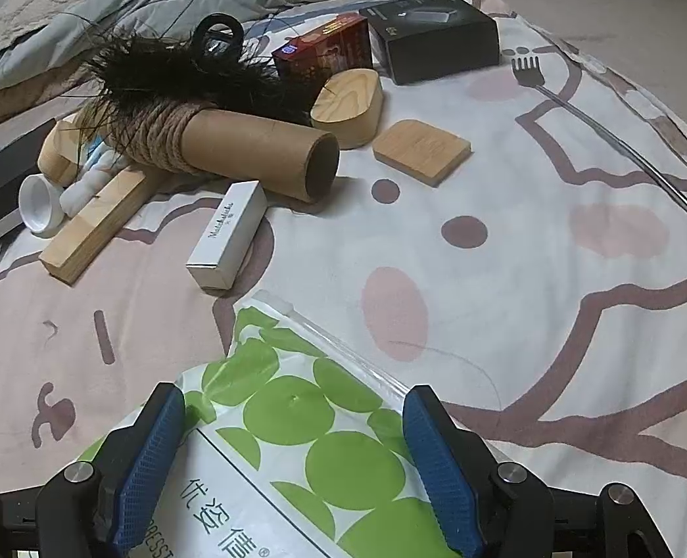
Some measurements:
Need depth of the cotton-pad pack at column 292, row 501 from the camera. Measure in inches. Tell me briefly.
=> 3.3 inches from the camera.
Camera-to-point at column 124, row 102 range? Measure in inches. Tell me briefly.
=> Roughly 9.5 inches from the viewpoint.
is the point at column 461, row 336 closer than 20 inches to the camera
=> yes
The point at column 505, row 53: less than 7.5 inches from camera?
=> no
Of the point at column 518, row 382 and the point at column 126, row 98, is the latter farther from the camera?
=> yes
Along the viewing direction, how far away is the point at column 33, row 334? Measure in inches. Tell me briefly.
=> Roughly 7.9 inches.
